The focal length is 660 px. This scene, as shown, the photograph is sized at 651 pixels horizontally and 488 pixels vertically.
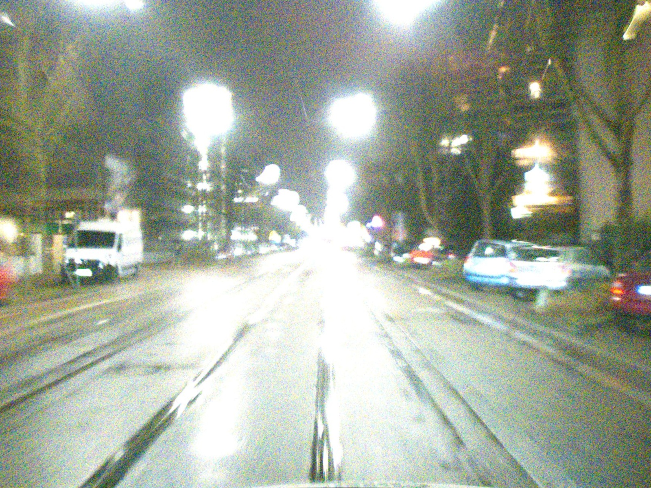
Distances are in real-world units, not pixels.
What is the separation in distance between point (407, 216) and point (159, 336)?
150ft

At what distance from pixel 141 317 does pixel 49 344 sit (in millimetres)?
3723

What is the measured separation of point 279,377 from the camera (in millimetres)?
7517

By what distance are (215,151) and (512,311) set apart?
41402mm

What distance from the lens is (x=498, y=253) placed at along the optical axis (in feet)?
65.7

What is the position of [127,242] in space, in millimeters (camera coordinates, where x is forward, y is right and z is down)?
(28335, -8437, -68)

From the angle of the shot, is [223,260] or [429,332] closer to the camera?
[429,332]

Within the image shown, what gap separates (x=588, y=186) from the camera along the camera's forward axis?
3389 centimetres

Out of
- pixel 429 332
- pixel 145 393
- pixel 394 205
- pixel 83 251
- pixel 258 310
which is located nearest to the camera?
pixel 145 393

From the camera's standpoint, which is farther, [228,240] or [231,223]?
[231,223]

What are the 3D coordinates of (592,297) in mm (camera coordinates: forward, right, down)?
(13913, 5712, 1097)

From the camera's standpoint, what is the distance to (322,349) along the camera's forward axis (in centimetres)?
938

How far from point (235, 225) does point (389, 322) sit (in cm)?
5486

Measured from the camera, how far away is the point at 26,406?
6411 mm

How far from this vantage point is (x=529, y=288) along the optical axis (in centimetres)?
1759

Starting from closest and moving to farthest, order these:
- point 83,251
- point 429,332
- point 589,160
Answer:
point 429,332, point 83,251, point 589,160

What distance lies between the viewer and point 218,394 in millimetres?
6968

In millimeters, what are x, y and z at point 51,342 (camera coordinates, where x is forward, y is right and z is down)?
(10765, -4439, 1513)

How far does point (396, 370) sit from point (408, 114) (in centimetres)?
2032

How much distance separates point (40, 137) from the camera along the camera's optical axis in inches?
828

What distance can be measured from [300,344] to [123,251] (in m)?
19.3

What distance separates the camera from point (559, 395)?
675 cm
